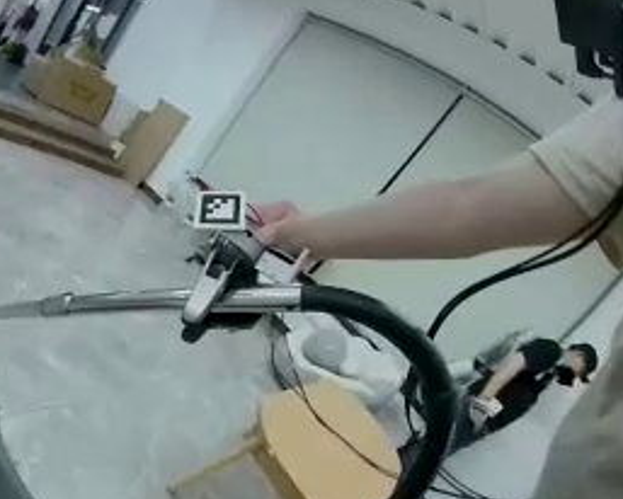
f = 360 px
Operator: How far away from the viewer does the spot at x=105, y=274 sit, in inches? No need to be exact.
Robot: 73 inches
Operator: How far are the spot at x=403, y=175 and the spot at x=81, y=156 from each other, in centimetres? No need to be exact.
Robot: 305 centimetres
